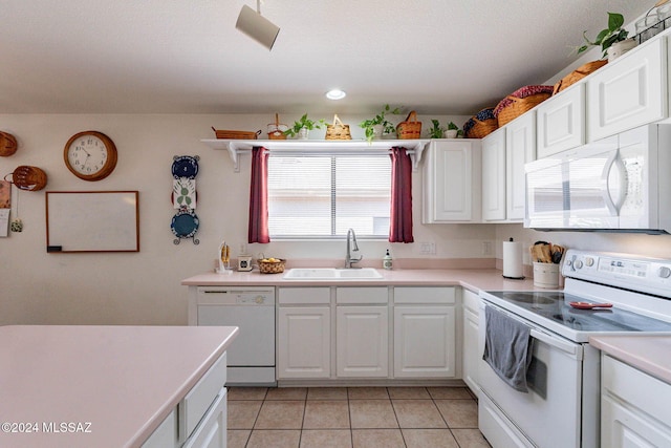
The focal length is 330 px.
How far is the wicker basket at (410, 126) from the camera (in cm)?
294.7
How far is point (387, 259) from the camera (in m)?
3.086
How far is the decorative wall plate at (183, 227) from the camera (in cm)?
313.1
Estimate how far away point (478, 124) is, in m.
2.803
